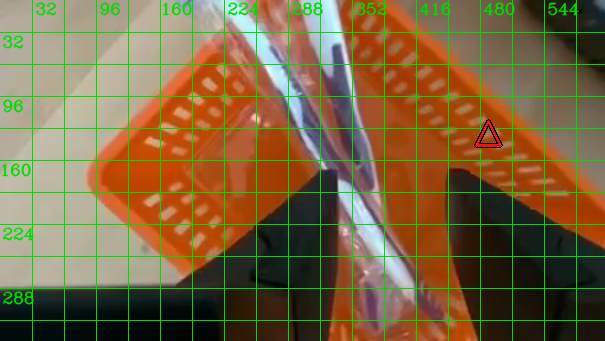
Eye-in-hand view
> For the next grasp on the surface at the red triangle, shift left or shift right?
right
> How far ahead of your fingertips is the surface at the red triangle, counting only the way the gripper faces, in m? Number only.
0.071
